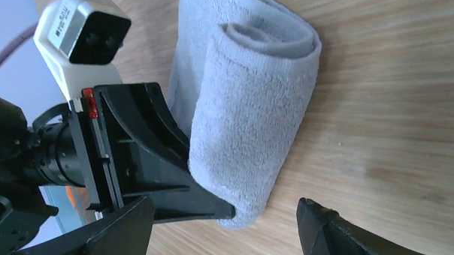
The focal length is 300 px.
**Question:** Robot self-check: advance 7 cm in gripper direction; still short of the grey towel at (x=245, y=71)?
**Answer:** no

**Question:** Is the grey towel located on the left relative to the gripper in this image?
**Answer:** no

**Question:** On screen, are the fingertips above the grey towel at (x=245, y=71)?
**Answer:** no

